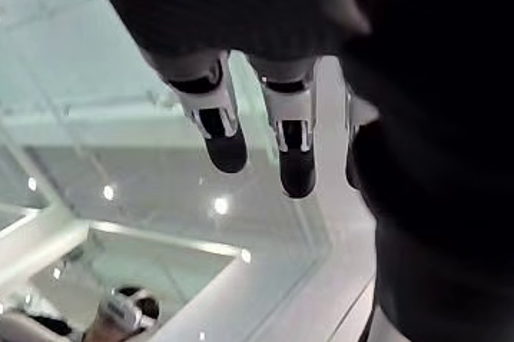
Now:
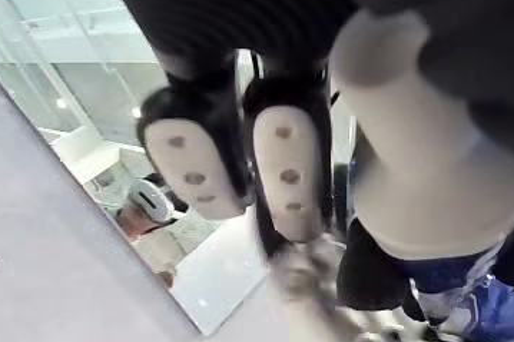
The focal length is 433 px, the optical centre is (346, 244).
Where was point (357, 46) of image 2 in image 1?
moved
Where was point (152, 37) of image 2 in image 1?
on the gripper
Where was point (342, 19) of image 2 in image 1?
on the gripper
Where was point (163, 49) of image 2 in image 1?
on the gripper
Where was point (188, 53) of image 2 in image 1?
on the gripper
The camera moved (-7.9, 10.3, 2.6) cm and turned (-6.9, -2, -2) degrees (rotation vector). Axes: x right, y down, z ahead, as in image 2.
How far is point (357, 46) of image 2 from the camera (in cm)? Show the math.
Match in image 1: it moved, so can't triangulate
Estimated depth ~ 6.0 cm
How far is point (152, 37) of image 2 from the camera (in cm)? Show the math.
Match in image 1: it moves with the camera, so can't triangulate
Estimated depth ~ 7.4 cm
